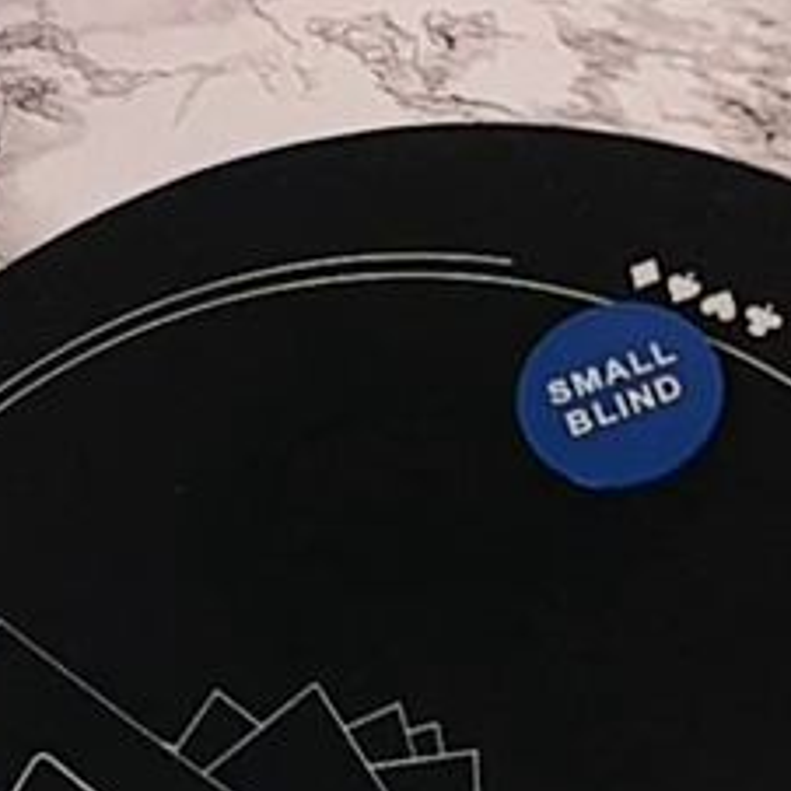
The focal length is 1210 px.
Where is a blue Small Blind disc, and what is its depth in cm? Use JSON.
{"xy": [614, 397], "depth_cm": 28.0}
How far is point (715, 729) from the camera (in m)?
0.249
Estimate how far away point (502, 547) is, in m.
0.277
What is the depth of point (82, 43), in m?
0.399
